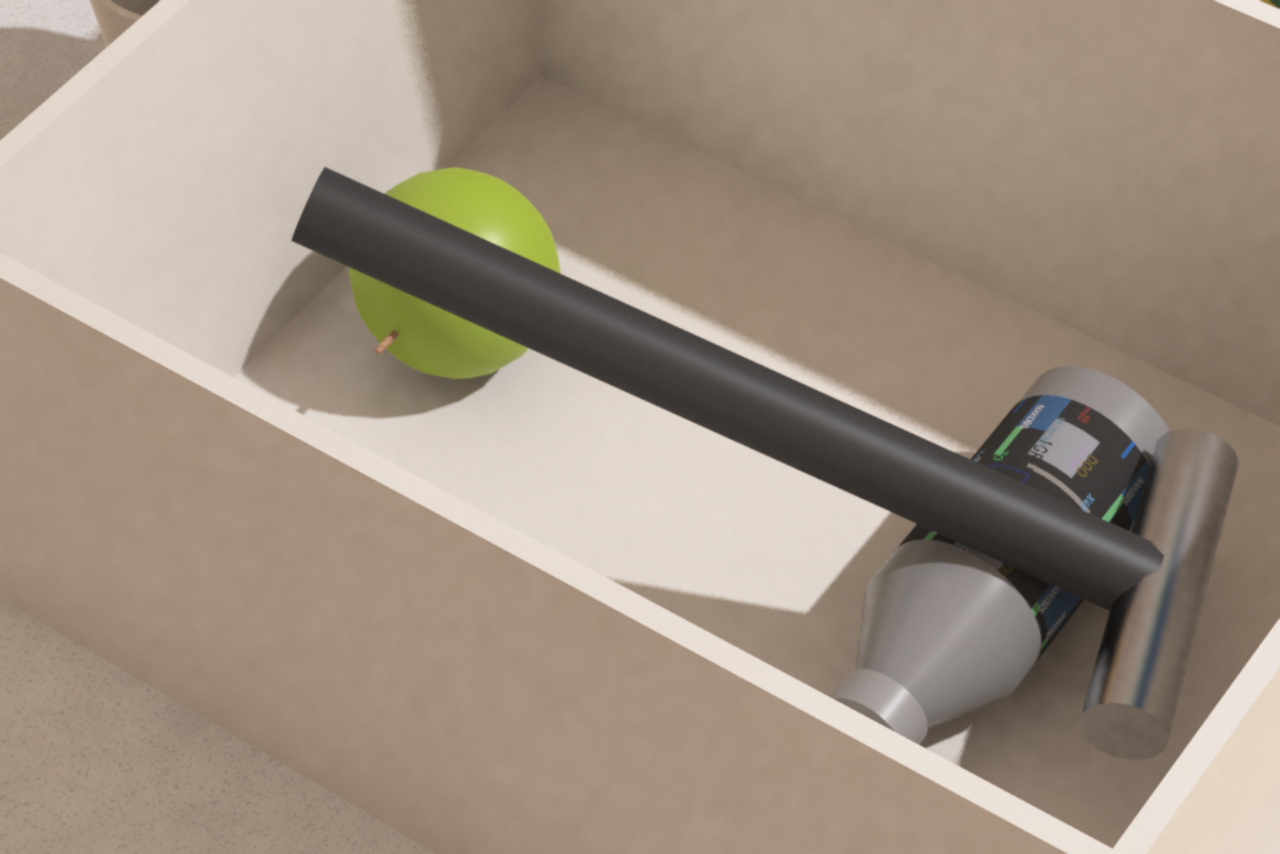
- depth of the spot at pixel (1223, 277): 1.15 m.
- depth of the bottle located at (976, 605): 1.07 m.
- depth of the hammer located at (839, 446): 1.06 m.
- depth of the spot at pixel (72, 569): 1.10 m.
